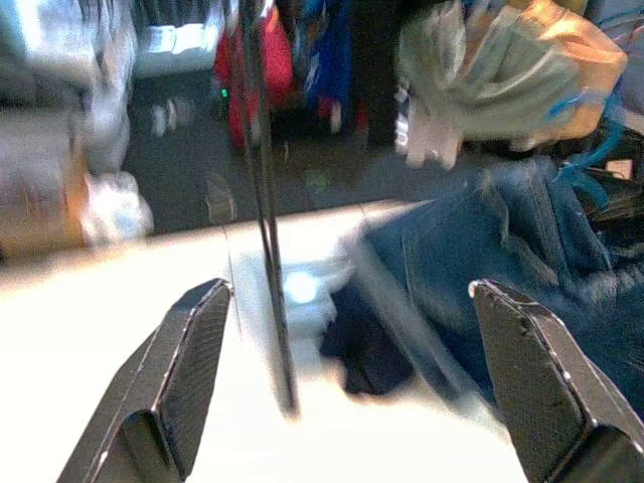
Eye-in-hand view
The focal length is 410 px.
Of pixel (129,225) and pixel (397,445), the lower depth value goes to pixel (397,445).
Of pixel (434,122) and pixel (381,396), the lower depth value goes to pixel (434,122).
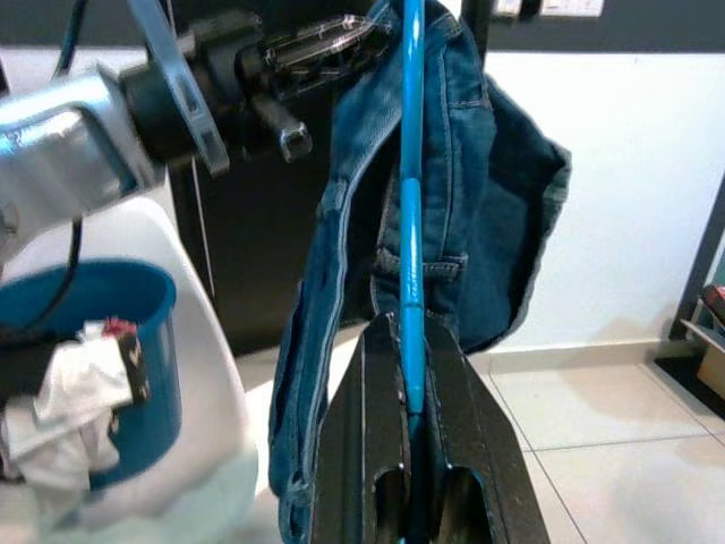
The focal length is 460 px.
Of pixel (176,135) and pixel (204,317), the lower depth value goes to pixel (176,135).
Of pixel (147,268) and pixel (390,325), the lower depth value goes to pixel (390,325).
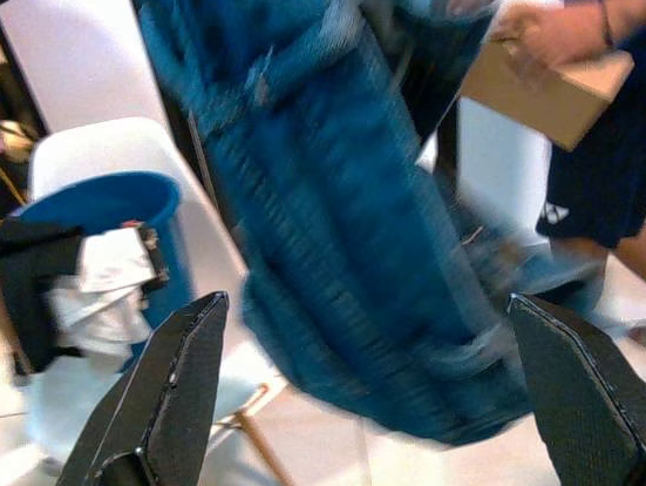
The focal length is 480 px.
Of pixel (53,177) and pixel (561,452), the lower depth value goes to pixel (561,452).
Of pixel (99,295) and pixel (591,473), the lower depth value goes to pixel (591,473).
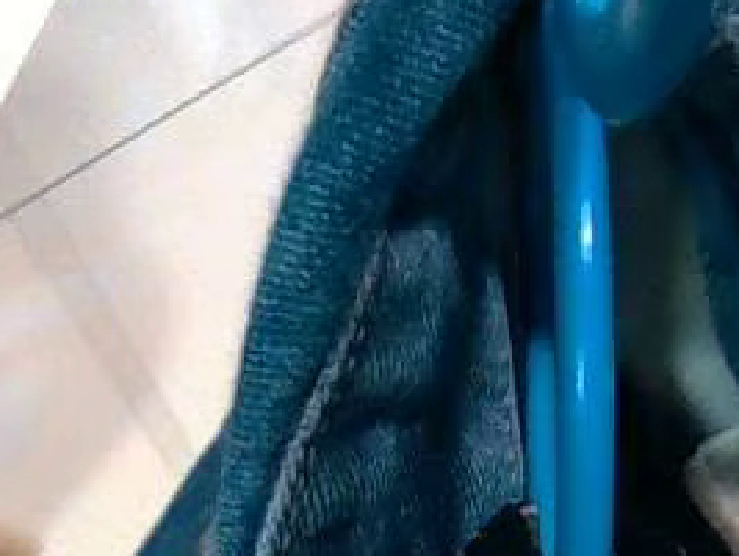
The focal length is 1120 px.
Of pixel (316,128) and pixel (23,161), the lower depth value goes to pixel (316,128).
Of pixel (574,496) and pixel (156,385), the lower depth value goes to pixel (574,496).
